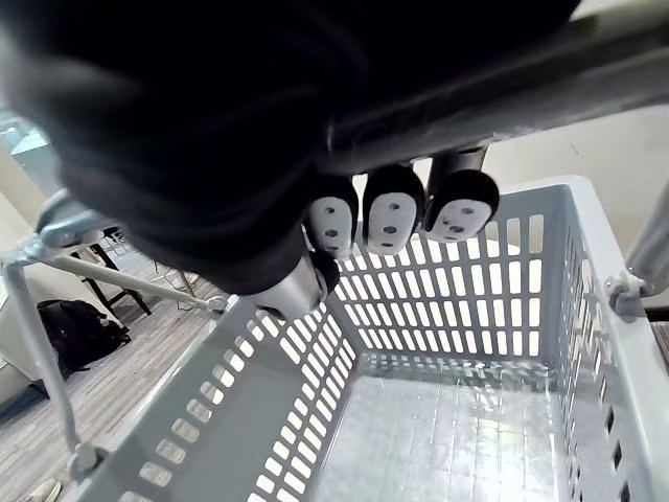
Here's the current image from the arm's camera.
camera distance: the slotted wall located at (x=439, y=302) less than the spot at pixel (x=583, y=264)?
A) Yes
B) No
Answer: B) No
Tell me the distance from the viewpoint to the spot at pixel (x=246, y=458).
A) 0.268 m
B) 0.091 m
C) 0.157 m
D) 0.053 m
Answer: A) 0.268 m
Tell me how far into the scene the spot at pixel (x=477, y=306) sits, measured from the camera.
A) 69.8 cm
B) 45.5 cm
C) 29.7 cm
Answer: C) 29.7 cm
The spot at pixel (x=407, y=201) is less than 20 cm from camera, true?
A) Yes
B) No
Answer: A) Yes
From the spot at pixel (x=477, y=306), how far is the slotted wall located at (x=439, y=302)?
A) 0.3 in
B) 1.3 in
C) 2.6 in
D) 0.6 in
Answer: B) 1.3 in
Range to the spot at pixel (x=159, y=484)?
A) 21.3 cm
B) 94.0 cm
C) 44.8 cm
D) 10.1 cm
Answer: A) 21.3 cm
